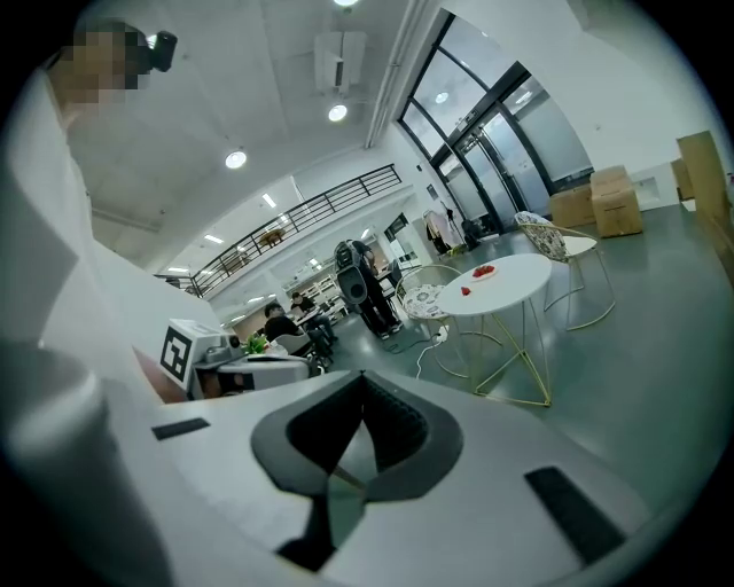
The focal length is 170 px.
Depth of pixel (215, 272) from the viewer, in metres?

~4.129 metres.

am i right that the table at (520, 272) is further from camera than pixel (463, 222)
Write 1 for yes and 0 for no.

0

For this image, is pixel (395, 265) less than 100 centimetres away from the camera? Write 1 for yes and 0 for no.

0

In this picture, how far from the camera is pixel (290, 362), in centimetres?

~18.9 centimetres.

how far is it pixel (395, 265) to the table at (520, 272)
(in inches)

~82.1 inches.

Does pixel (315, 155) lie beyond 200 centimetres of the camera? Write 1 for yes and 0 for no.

1

